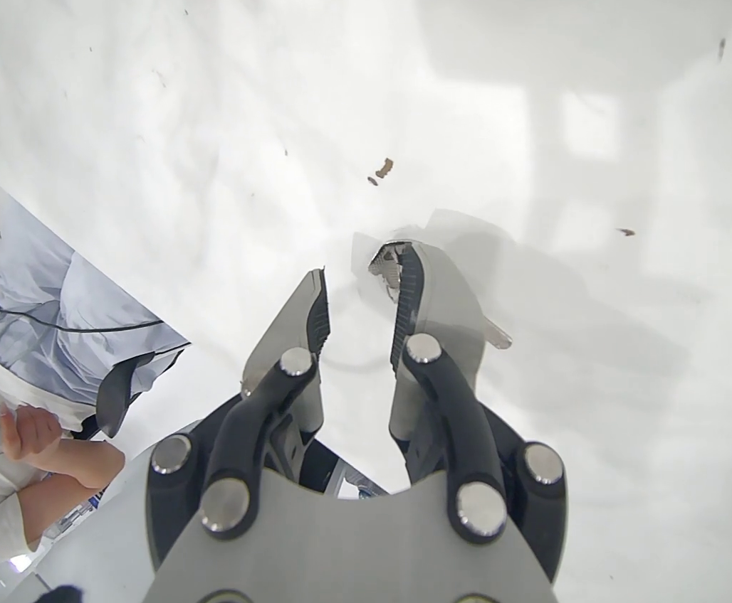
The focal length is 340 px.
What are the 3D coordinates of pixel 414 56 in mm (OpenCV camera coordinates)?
(14, -72, 94)

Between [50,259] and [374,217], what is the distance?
0.623 meters

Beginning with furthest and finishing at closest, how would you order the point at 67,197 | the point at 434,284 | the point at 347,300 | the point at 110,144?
the point at 67,197
the point at 110,144
the point at 347,300
the point at 434,284

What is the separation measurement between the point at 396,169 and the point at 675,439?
0.469 ft

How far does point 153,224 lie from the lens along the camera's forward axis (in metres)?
0.211

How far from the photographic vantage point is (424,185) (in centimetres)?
11.5

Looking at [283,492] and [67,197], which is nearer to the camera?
[283,492]

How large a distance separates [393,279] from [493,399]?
7.1 centimetres

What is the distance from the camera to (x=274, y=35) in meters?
0.109

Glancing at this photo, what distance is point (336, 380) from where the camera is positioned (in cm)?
20.6

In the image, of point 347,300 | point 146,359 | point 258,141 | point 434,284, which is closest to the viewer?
point 434,284

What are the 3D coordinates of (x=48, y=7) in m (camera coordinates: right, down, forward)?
(-0.170, -0.156, 0.150)

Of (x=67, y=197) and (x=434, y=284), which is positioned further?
(x=67, y=197)

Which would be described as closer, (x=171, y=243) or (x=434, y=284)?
(x=434, y=284)

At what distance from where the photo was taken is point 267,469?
66 millimetres

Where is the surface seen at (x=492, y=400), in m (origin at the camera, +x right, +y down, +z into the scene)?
(0.055, 0.045, 0.155)

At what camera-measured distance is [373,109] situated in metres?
0.108

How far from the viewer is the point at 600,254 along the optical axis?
0.101m

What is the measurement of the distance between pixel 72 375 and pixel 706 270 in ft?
2.616

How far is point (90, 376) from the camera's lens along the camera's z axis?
579 mm

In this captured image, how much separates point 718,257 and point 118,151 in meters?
0.275

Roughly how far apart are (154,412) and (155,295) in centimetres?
231.9

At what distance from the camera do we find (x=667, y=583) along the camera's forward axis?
0.544ft
